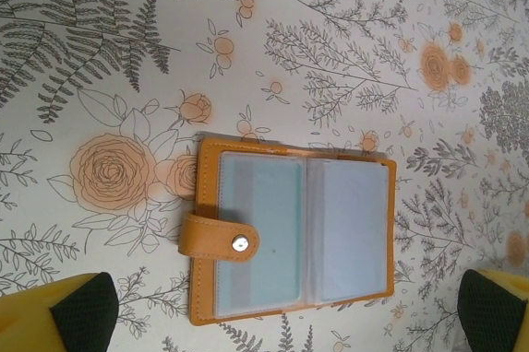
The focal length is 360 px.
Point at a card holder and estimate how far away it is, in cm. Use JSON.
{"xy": [312, 214], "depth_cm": 23.4}
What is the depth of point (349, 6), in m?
0.28
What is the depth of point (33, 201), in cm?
16.4
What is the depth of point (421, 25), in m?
0.33
